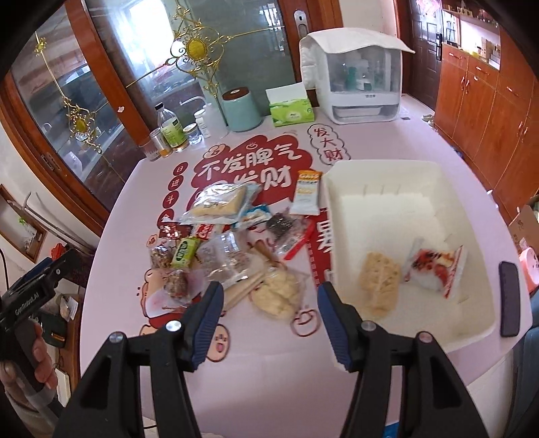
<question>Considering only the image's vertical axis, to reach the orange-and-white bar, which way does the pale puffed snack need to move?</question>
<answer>up</answer>
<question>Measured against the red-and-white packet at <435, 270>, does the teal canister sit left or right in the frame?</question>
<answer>left</answer>
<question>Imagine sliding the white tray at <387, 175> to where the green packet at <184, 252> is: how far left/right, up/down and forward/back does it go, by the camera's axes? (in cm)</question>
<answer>38.4 left, 14.3 down, 5.2 forward</answer>
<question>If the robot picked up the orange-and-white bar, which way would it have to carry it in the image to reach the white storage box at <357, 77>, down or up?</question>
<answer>up</answer>
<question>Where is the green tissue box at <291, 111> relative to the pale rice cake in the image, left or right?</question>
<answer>left</answer>
